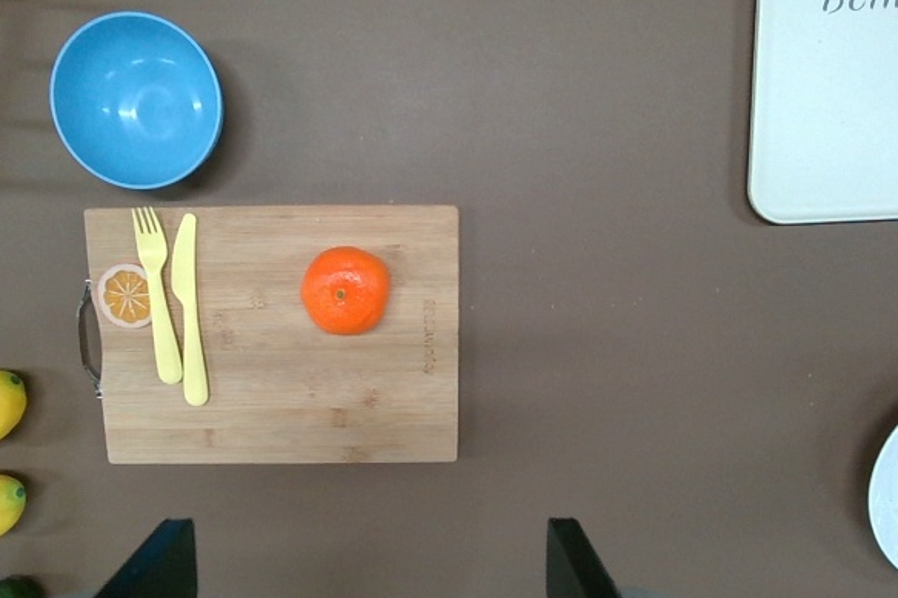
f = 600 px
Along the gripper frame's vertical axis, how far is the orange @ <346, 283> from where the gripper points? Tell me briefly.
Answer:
Shift 5.3 centimeters up.
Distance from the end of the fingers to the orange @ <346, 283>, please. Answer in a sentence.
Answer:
The gap from the gripper tips to the orange @ <346, 283> is around 32.8 centimeters.
